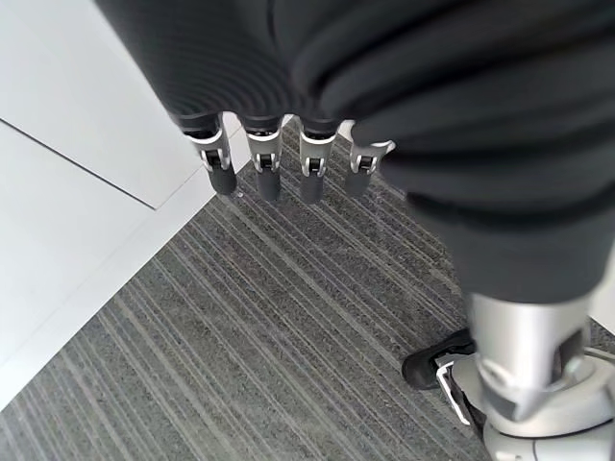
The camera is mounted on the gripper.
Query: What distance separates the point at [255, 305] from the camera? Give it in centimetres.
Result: 59.7 centimetres.
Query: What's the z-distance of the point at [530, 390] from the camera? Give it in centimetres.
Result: 13.9 centimetres.
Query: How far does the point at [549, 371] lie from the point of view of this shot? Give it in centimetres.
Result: 12.2 centimetres.
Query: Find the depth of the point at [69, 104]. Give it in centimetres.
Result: 32.2 centimetres.
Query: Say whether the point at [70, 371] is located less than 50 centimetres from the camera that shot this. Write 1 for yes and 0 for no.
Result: 0
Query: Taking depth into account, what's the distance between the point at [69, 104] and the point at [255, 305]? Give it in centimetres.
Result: 41.1 centimetres.
